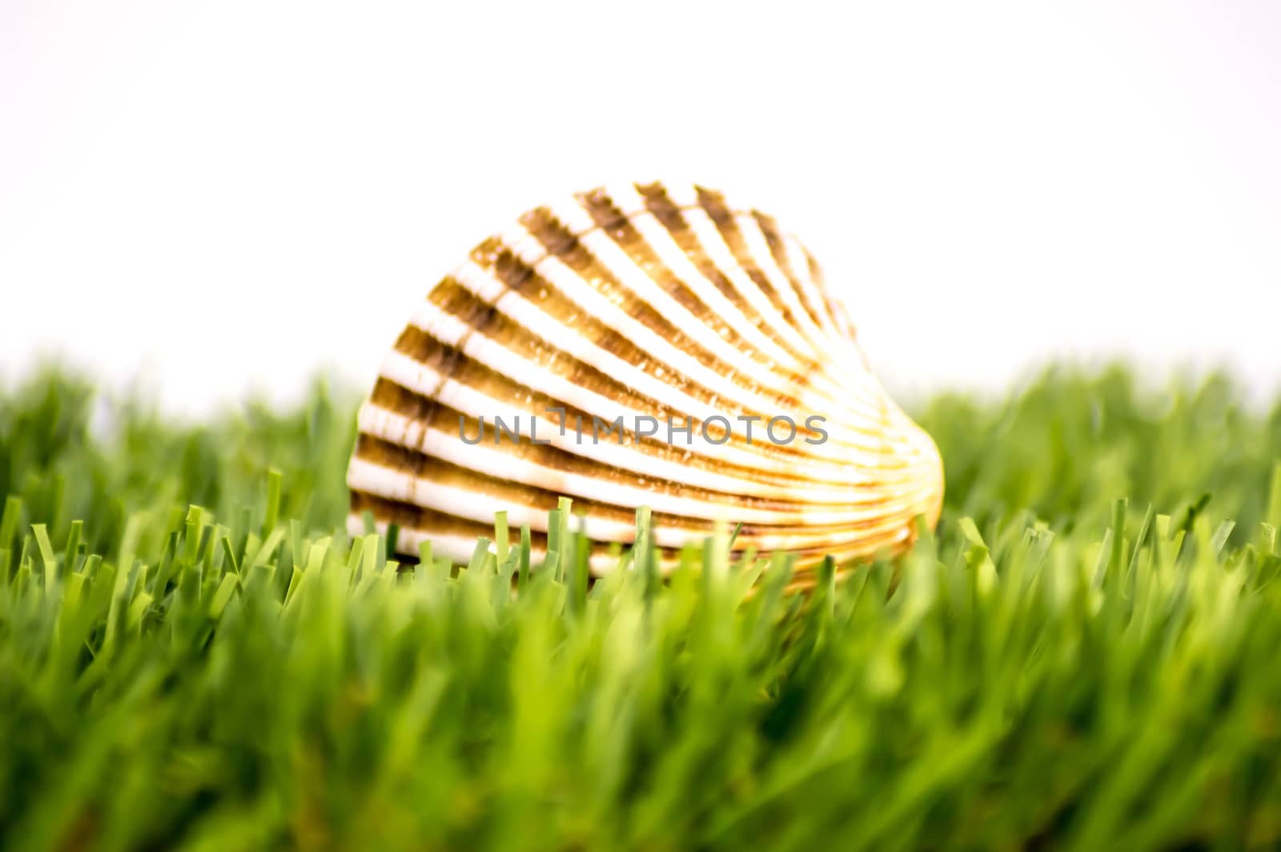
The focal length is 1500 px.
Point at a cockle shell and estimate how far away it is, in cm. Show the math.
Position in the image: (640, 358)
Endpoints: (378, 378), (926, 435)
Apparent size = √((926 - 378)² + (435 - 378)²) = 551 px
True size ≈ 4.5 cm
Depth = focal length · true size / apparent size = 1500 · 4.5 / 551 = 12.3 cm
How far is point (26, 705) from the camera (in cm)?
9.2
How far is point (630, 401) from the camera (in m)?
0.121
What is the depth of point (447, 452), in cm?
12.3
